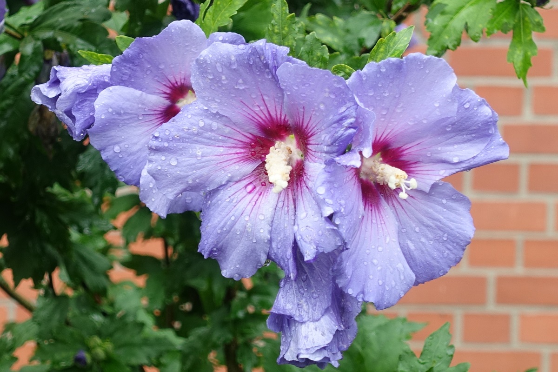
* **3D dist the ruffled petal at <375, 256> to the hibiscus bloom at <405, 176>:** 31 millimetres
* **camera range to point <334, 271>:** 316 millimetres
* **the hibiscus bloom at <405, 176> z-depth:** 327 millimetres
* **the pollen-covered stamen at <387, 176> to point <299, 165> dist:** 33 millimetres
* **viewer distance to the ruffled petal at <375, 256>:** 321 millimetres
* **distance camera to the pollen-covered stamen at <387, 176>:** 331 millimetres
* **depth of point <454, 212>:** 330 millimetres
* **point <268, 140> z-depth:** 341 millimetres
